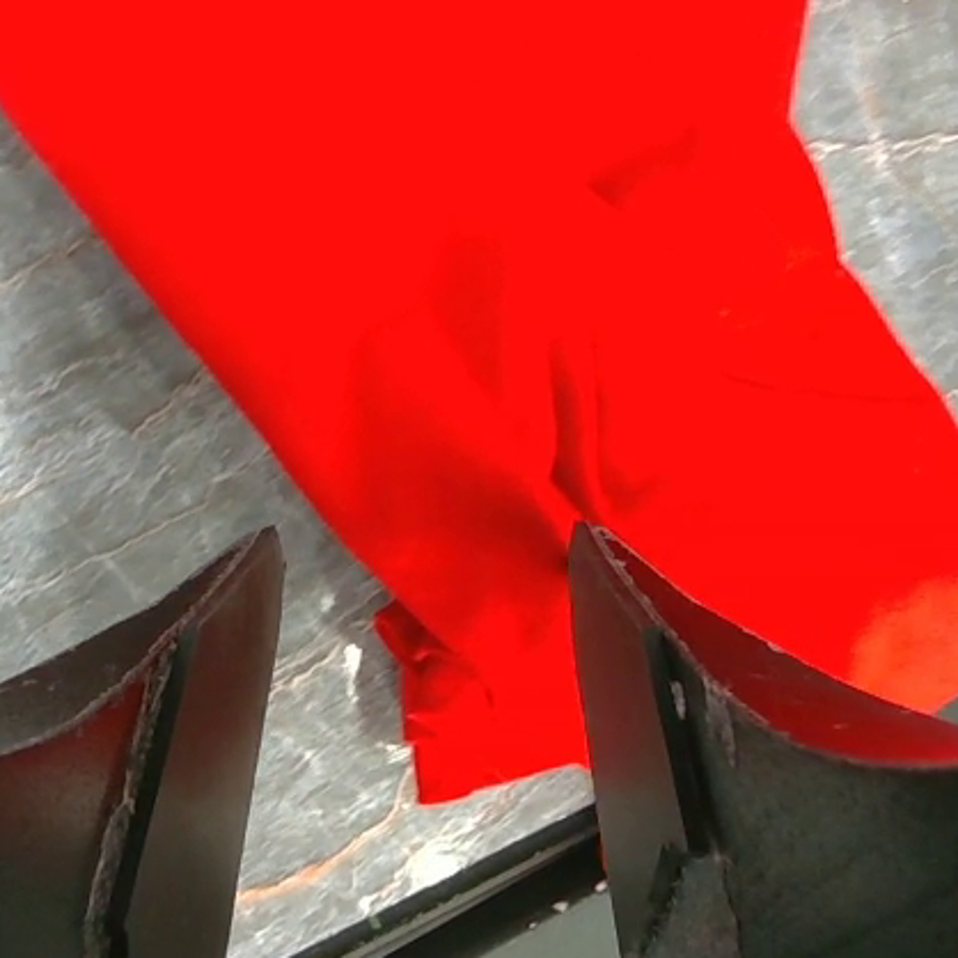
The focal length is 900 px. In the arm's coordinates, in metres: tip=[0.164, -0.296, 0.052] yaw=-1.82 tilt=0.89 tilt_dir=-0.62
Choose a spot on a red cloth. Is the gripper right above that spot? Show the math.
Red cloth: pixel (443, 156)
Spot straight below the gripper: (374, 531)
Gap right in the picture ≈ 0.017 m
Gap up in the picture ≈ 0.072 m
Picture right, in the arm's axes = (cos(yaw), sin(yaw)) = (cos(-1.82), sin(-1.82)) = (-0.247, -0.969)
Picture up, in the arm's axes = (-sin(yaw), cos(yaw)) = (0.969, -0.247)
Move = gap right × picture right + gap up × picture up = 0.017 × (-0.247, -0.969) + 0.072 × (0.969, -0.247) = (0.066, -0.034) m
Target = tip + move = (0.164, -0.296) + (0.066, -0.034) = (0.230, -0.330) m
Distance to move = √(0.066² + (-0.034)²) = 0.074 m
Lined up (within 0.02 m)? 0.074 ≥ 0.02, so no
